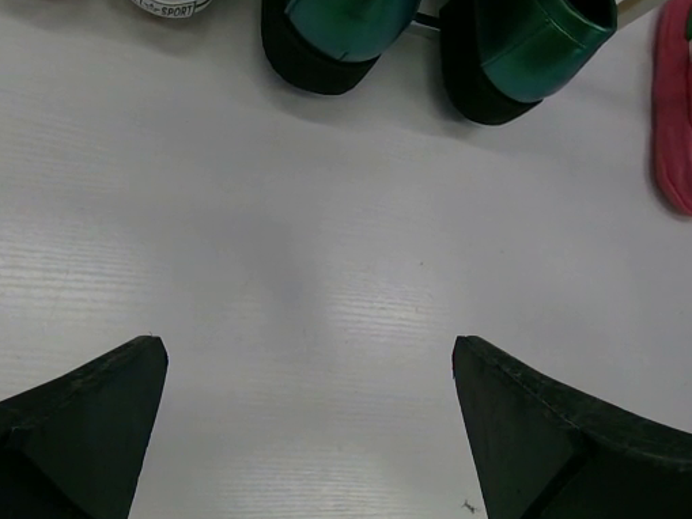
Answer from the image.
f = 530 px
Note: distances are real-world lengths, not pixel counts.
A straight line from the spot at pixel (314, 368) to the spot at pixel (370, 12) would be 8.6 inches long.
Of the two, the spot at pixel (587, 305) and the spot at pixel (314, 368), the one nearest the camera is the spot at pixel (314, 368).
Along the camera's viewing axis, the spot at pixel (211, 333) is 13.0 inches out.
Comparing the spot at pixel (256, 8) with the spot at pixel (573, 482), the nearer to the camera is the spot at pixel (573, 482).
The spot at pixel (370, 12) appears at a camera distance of 11.3 inches.
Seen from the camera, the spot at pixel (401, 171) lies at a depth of 16.0 inches.
